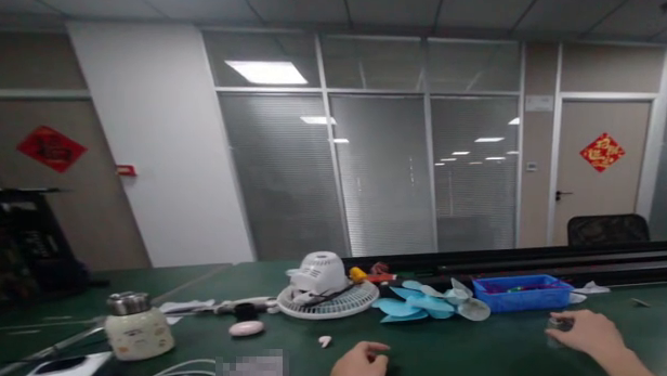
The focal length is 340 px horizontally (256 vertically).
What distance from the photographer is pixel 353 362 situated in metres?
0.389

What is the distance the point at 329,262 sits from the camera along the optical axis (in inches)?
28.44

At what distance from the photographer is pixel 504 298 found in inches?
23.46

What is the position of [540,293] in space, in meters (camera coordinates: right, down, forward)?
(0.412, 0.276, 0.579)

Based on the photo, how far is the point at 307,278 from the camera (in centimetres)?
69.0

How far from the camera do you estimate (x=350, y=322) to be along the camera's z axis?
65.8cm

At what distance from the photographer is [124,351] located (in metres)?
0.584

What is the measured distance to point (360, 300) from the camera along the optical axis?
69.4 cm

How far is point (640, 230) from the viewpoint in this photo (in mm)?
1385

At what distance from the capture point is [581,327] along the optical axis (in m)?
0.338
